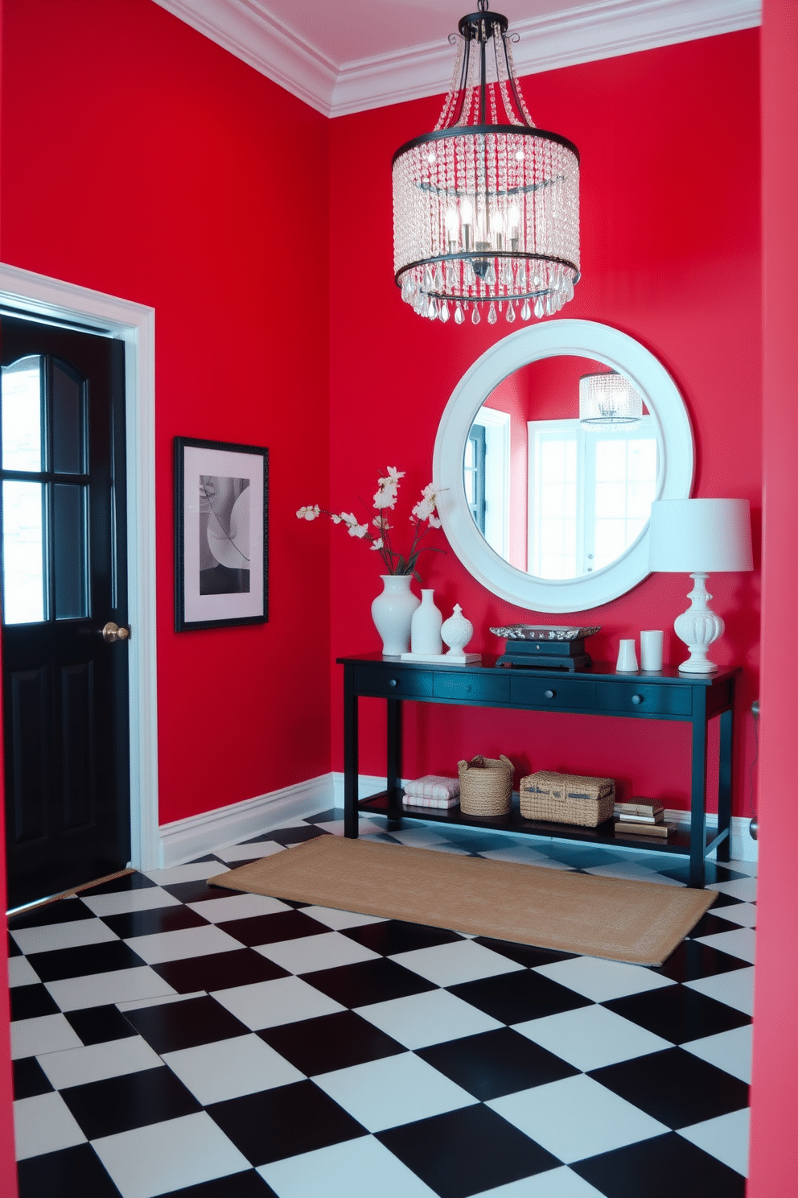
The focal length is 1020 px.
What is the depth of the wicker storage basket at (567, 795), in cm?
423.4
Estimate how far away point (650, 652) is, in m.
4.141
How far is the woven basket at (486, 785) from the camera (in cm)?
440.2
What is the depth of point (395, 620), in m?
4.711
